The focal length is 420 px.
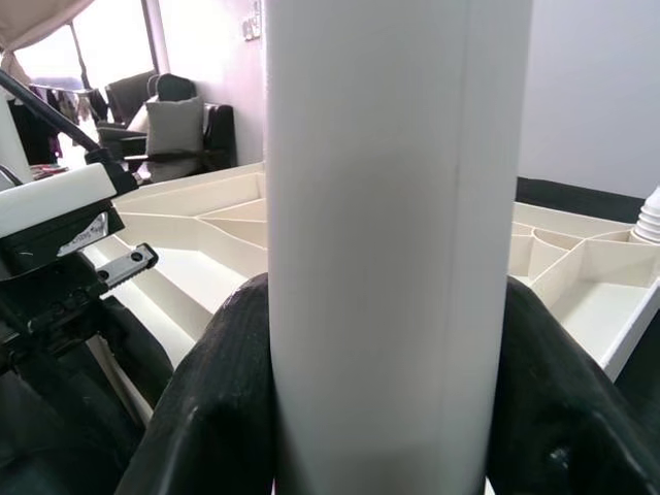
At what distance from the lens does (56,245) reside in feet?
0.460

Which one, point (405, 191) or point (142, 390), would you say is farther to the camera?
point (142, 390)

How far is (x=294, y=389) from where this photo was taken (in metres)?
0.059

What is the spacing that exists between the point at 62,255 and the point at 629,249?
1.008 feet

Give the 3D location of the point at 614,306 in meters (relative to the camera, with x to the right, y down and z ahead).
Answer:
(0.175, 0.039, 0.257)

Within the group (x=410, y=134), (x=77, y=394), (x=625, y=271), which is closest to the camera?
(x=410, y=134)

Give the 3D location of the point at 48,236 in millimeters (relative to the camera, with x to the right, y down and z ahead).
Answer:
(-94, -2, 137)

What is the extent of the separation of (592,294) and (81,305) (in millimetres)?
295

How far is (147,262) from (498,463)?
0.192 meters

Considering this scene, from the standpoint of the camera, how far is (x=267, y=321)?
2.57 inches

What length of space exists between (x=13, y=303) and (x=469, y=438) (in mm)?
177

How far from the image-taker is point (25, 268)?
0.134 metres

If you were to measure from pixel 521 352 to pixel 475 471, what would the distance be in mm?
20

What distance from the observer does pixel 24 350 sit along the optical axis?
17.6cm

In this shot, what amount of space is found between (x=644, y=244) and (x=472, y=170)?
0.894ft

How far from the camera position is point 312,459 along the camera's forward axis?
2.35 inches

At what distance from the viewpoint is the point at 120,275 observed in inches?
7.83

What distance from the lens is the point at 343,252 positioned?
5.4cm

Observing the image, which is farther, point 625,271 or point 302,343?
point 625,271

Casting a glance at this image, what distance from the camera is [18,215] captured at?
0.425 ft

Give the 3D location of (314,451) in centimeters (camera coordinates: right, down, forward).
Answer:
(-0.2, 3.0, 5.9)

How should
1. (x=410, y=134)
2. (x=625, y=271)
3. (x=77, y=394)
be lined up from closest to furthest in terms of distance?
(x=410, y=134)
(x=77, y=394)
(x=625, y=271)
